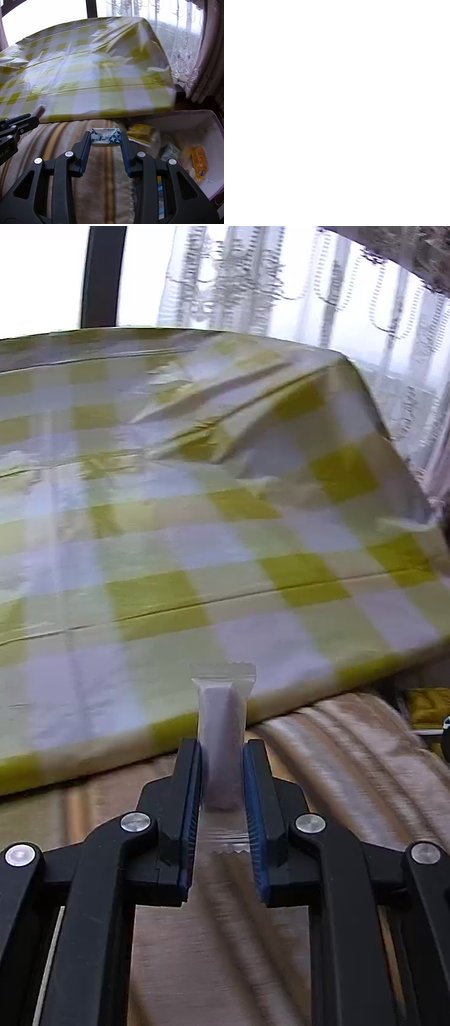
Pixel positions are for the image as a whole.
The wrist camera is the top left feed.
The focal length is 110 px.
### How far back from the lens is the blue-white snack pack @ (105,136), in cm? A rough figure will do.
approximately 11 cm

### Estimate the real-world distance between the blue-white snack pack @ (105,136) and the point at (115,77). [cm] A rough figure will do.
approximately 20 cm

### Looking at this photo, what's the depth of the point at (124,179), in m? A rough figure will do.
approximately 0.12 m

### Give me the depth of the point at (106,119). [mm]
approximately 206 mm

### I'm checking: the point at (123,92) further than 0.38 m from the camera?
no

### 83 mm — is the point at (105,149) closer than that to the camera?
no

